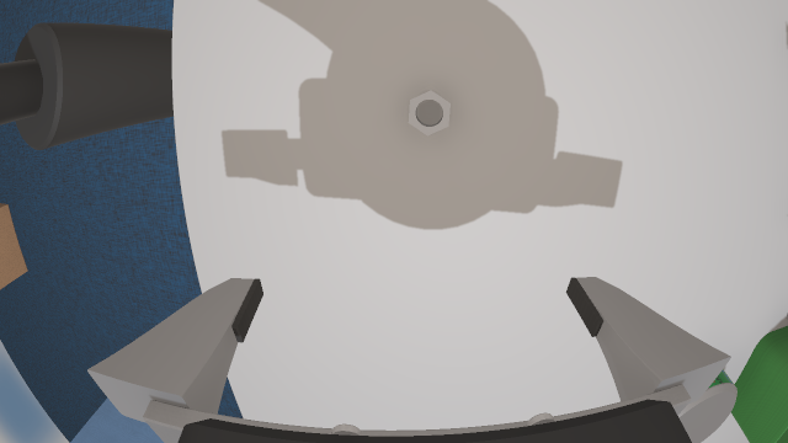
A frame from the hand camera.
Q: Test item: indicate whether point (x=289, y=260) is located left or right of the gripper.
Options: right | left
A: left
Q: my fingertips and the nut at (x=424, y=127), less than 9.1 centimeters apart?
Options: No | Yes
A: Yes
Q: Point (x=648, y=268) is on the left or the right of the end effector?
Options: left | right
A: right
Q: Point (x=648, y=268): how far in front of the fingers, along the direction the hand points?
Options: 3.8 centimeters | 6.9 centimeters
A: 3.8 centimeters
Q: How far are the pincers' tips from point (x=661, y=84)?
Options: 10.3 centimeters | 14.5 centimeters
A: 14.5 centimeters
